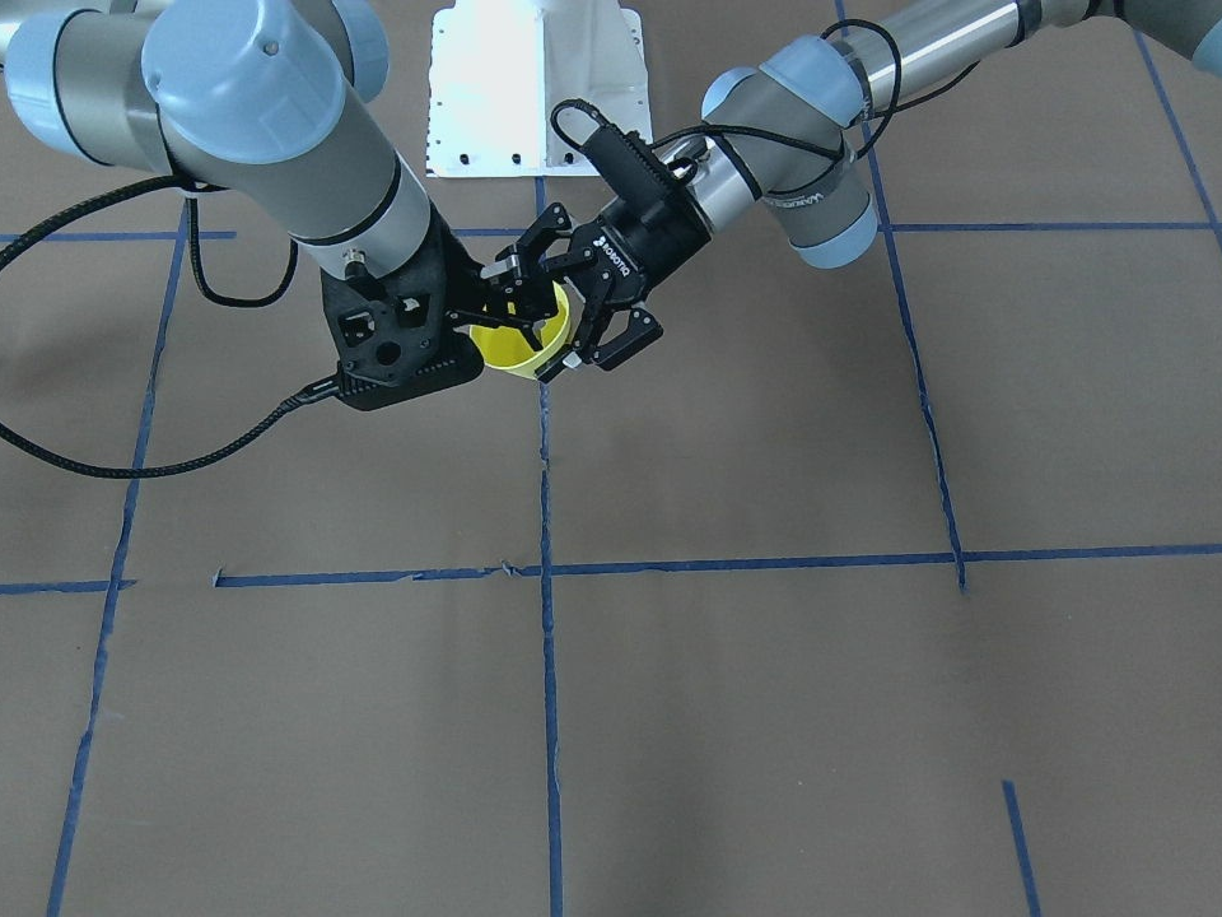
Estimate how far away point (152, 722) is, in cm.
76.1
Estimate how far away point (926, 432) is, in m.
0.918
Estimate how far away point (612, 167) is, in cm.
62.0
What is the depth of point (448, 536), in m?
0.846
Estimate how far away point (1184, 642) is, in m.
0.838
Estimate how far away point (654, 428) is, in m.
0.903
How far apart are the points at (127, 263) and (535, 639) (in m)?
0.613
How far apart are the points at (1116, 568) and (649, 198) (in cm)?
60.1
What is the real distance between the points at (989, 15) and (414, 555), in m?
0.723
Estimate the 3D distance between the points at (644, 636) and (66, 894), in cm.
51.7
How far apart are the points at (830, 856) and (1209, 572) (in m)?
0.478
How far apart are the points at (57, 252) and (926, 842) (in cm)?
105.4
